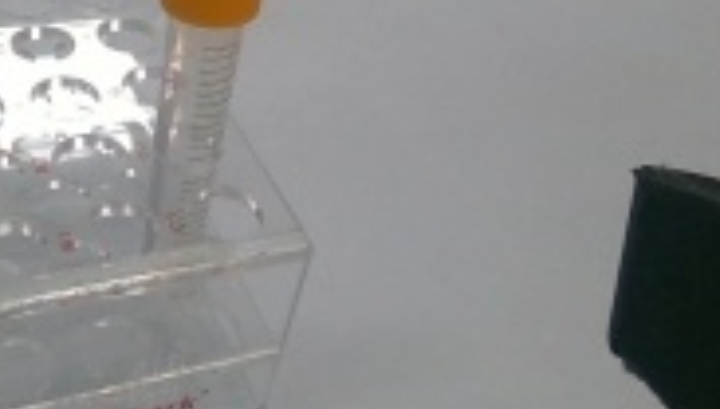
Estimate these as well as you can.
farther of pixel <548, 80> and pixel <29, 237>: pixel <548, 80>
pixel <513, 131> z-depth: 36.8 centimeters
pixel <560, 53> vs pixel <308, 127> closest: pixel <308, 127>
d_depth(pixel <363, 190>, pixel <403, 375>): 5.8 centimeters
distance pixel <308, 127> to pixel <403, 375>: 11.6 centimeters
